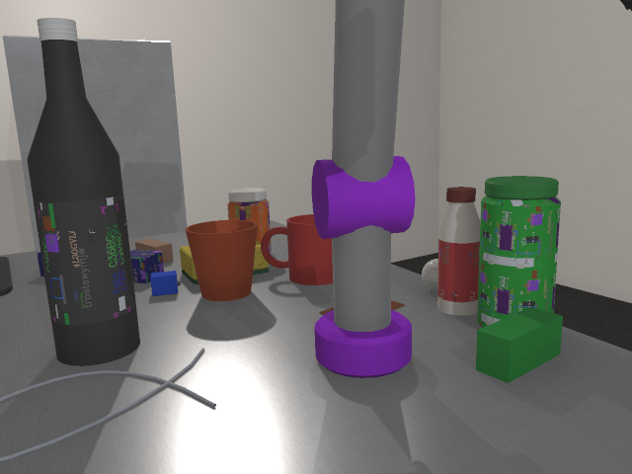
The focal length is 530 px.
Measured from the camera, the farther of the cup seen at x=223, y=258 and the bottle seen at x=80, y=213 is the cup.
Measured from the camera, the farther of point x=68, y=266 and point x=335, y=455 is point x=68, y=266.
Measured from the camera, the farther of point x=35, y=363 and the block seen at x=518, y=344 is point x=35, y=363.
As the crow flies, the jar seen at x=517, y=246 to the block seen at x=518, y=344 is 4 inches.
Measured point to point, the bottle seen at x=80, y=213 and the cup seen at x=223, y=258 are 8 inches apart.
